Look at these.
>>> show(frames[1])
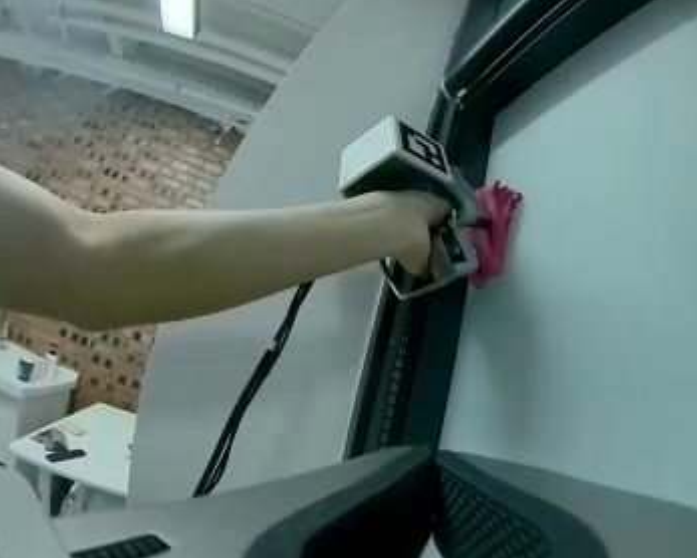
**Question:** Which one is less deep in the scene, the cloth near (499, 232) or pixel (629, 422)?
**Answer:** pixel (629, 422)

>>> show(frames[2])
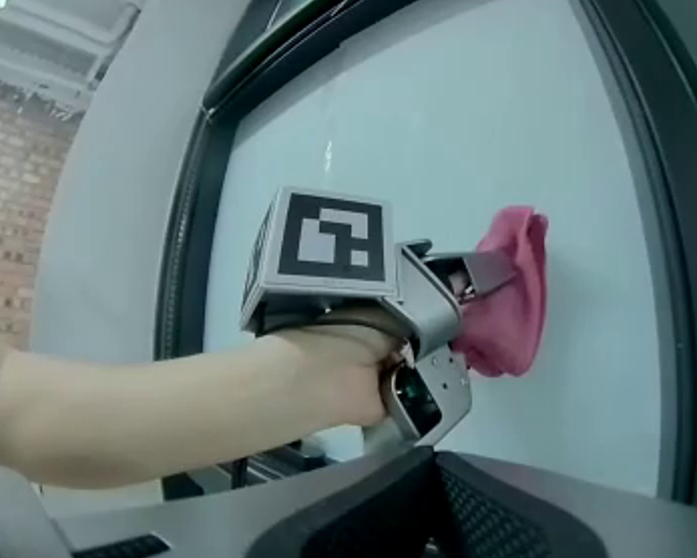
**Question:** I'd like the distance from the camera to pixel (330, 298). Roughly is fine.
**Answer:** 15 centimeters

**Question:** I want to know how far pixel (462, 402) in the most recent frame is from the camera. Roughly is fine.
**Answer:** 16 centimeters

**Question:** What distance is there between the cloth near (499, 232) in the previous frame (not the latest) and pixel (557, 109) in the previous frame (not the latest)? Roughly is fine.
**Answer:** 21 centimeters

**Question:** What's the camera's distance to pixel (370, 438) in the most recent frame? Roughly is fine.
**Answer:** 18 centimeters

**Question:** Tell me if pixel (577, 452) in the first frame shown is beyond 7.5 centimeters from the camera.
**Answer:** yep

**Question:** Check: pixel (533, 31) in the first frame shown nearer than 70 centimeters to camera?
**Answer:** yep

